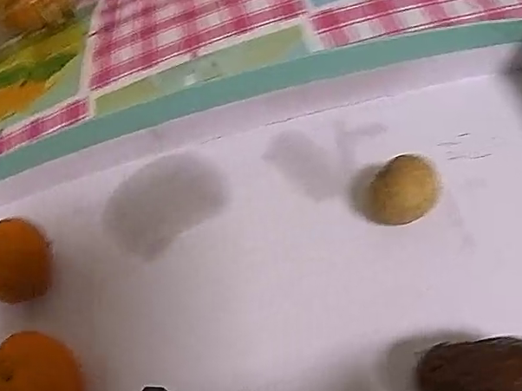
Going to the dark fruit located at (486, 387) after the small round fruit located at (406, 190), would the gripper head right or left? right
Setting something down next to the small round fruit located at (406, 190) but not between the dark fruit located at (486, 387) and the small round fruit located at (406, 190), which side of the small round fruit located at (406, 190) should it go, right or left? left
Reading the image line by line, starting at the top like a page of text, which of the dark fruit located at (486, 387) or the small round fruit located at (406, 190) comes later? the dark fruit
